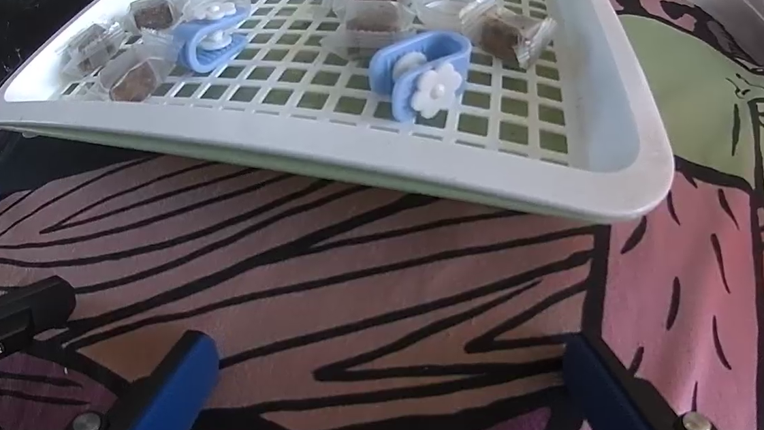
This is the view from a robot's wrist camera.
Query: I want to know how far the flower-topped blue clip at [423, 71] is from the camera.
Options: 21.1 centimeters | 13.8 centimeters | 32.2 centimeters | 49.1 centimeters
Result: 13.8 centimeters
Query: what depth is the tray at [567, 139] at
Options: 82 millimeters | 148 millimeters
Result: 148 millimeters
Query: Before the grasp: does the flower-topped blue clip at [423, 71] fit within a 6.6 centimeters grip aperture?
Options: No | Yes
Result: Yes
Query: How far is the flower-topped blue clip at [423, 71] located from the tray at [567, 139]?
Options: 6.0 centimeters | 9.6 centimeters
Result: 6.0 centimeters
